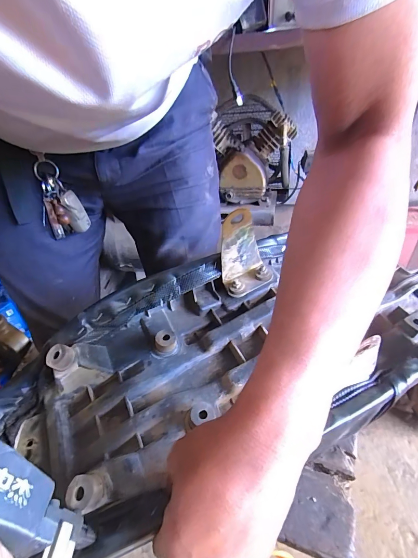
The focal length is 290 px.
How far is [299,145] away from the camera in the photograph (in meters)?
1.31

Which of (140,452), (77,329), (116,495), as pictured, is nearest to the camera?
(116,495)

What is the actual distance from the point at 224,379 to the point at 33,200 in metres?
0.39

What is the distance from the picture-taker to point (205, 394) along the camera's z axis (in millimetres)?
318

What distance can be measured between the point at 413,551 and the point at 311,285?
2.652 feet

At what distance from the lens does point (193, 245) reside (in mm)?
508

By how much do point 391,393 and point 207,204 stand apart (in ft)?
1.25

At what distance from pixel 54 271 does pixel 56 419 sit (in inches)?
10.05

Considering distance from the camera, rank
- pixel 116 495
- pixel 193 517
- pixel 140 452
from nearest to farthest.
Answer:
pixel 193 517 < pixel 116 495 < pixel 140 452

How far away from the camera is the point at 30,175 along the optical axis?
1.437 ft

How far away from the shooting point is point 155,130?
442mm

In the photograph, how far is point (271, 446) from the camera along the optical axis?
0.18 meters

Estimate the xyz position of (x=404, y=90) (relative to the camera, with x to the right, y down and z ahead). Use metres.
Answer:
(0.128, -0.123, 0.192)

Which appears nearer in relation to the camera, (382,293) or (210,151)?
(382,293)

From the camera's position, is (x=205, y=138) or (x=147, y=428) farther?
(x=205, y=138)

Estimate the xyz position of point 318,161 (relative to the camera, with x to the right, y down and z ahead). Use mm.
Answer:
(91, -96, 242)

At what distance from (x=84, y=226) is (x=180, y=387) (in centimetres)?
31.2

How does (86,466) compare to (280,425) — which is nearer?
(280,425)

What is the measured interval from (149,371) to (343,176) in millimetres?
271

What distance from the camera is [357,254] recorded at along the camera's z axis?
7.93 inches

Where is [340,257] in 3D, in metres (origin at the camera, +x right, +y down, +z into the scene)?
(0.091, -0.015, 0.201)

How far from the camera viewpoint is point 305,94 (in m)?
1.22

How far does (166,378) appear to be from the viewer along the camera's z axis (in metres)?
0.33
